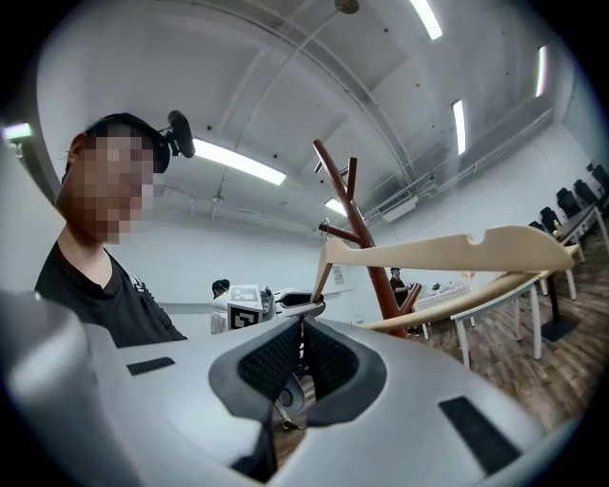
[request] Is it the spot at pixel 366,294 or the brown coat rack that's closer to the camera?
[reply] The brown coat rack.
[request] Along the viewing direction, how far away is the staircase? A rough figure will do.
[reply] Not visible.
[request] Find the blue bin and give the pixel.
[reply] No blue bin in this image.
